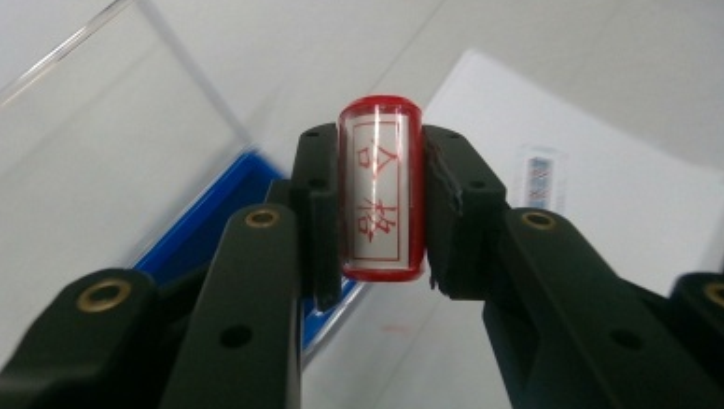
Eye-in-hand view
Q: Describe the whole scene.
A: A dark gripper holds a small clear cylinder with red ends and a white label bearing red Chinese characters. Behind it, on a pale surface, are a blue item with a clear plastic cover on the left and a white sheet on the right.
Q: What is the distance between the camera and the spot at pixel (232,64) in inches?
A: ~9.1 inches
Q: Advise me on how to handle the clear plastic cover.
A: Lift it gently by the edges to avoid cracking it.
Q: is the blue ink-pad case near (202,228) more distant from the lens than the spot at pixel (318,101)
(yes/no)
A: no
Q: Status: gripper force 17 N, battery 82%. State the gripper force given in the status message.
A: The gripper force is 17 N.
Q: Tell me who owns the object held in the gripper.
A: Can't tell from the photo.
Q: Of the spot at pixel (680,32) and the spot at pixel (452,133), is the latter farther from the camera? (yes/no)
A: no
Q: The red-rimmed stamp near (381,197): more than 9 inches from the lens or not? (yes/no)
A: no
